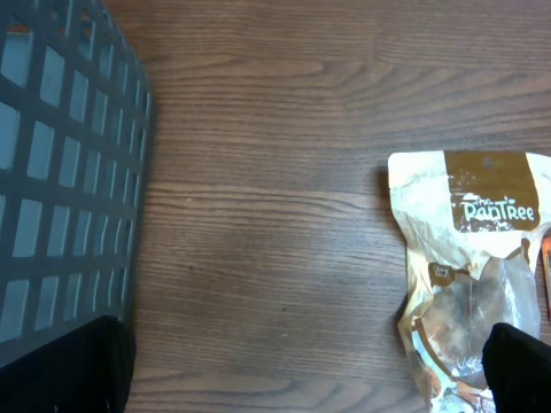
On which side, left or right, of the fingers is the brown Pantree pouch?
Right
Robot, how far forward along the tool axis is the brown Pantree pouch from your fingertips, in cm? Roughly is fine. Say it as you would aloud.
Eighteen centimetres
